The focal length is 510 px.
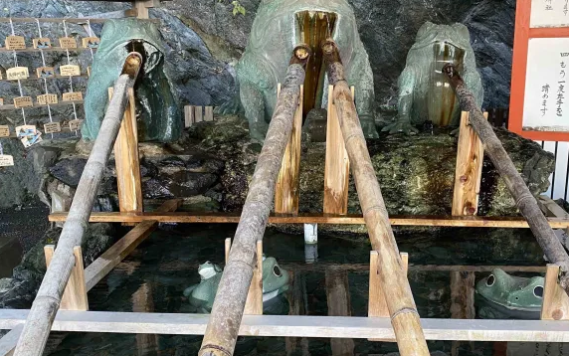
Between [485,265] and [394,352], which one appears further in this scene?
[485,265]

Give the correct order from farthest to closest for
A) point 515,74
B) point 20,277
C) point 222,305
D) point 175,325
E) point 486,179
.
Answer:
point 515,74
point 486,179
point 20,277
point 175,325
point 222,305

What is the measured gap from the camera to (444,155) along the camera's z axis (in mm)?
4726

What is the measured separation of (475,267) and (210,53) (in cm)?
846

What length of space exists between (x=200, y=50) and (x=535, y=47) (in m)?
7.24

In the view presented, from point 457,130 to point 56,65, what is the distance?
935 centimetres

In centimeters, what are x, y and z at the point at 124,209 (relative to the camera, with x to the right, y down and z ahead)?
(-133, 27, 440)

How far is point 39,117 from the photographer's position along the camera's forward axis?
11.3m

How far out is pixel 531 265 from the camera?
413cm

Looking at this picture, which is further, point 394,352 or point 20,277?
point 20,277

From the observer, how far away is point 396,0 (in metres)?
9.78

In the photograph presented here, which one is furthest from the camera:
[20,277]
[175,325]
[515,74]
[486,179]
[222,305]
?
[515,74]

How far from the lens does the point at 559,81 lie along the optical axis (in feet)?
18.8

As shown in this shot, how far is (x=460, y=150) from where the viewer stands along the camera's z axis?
4204 millimetres

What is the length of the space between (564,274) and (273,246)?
8.73ft

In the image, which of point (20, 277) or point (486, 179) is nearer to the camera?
point (20, 277)

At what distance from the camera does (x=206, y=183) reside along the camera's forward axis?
4952mm

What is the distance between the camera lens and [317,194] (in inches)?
193

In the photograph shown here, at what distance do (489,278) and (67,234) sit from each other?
279cm

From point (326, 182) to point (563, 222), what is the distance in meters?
1.89

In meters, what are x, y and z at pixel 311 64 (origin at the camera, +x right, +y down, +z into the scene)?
(0.25, -1.04, 4.73)

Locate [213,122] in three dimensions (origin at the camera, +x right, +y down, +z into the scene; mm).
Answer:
(-816, -635, 6037)

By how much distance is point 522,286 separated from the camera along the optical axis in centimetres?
335
